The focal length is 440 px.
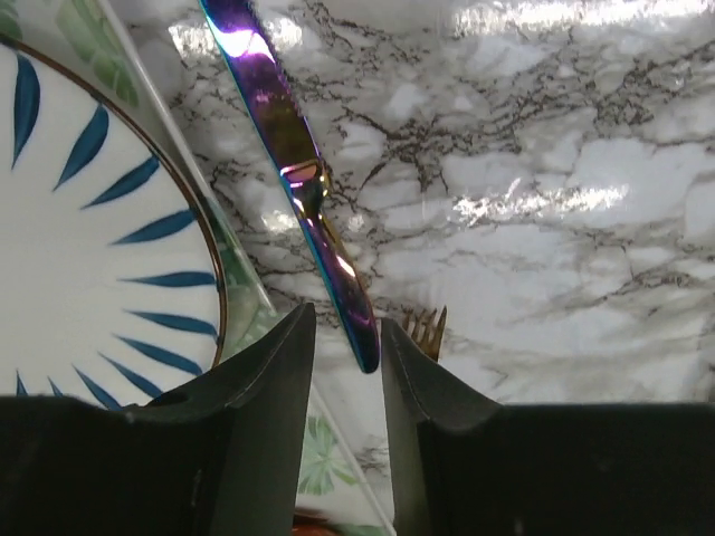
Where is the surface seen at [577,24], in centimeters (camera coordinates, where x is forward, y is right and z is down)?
(16.3, 8.2, -9.4)

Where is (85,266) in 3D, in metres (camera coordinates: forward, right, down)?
(0.185, -0.118, -0.003)

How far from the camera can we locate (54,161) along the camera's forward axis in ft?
0.541

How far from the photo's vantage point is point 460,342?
0.233m

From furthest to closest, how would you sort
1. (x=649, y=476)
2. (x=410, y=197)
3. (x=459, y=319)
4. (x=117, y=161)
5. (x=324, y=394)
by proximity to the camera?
(x=324, y=394) > (x=459, y=319) > (x=410, y=197) > (x=117, y=161) > (x=649, y=476)

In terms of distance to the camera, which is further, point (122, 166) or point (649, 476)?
point (122, 166)

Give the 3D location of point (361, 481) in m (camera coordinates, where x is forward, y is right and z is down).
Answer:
(0.279, 0.001, 0.134)

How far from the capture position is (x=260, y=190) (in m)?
0.189

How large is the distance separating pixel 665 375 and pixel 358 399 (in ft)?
0.587

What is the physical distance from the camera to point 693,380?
25.4 centimetres

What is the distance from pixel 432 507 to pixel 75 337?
20.1 centimetres

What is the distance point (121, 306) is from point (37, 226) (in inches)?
1.81

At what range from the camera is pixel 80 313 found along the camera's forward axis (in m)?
0.196

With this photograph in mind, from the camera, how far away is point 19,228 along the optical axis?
17.7 centimetres

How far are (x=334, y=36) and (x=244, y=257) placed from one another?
0.095 metres

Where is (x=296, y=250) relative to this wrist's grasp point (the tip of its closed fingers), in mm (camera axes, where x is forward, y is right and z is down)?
(54, -23, -29)

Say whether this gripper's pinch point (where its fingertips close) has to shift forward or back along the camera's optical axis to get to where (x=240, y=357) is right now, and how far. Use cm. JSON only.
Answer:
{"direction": "back", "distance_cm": 4.6}

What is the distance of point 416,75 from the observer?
170 millimetres

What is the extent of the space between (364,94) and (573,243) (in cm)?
12.0

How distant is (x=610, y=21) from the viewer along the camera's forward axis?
0.163 m

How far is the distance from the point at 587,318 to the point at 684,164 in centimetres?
8.5

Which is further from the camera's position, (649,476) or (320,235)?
(320,235)

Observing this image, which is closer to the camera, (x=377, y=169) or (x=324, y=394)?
(x=377, y=169)

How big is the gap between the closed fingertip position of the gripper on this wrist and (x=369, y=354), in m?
0.087

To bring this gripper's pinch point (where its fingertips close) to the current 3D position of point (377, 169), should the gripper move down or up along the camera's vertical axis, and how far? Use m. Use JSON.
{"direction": "up", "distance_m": 0.063}

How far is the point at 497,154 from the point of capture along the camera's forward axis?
0.186 meters

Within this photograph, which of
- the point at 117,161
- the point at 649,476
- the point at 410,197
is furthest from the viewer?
the point at 410,197
